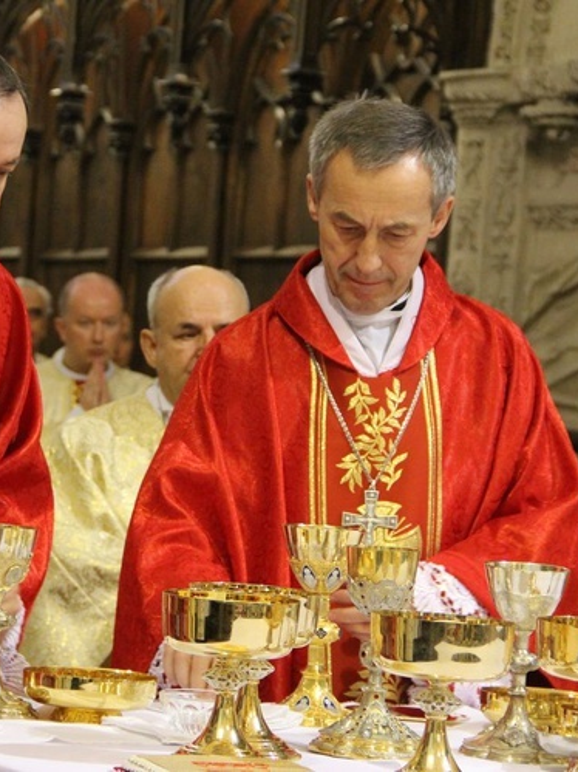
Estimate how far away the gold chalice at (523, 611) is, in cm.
278.9
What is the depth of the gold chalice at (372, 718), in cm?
279.5
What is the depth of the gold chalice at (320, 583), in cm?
289.6
